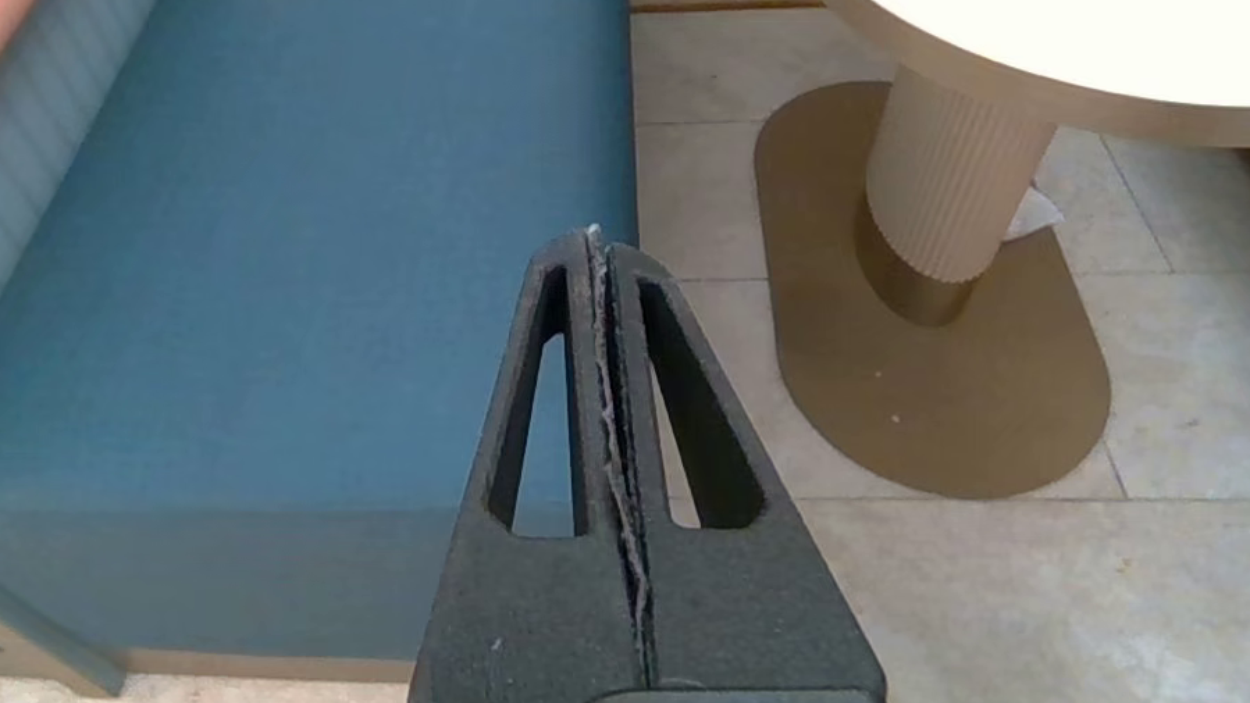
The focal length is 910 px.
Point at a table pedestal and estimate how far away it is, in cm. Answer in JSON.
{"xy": [942, 367], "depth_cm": 105.9}
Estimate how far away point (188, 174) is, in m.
0.753
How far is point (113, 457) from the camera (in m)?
0.582
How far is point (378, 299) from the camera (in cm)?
64.3
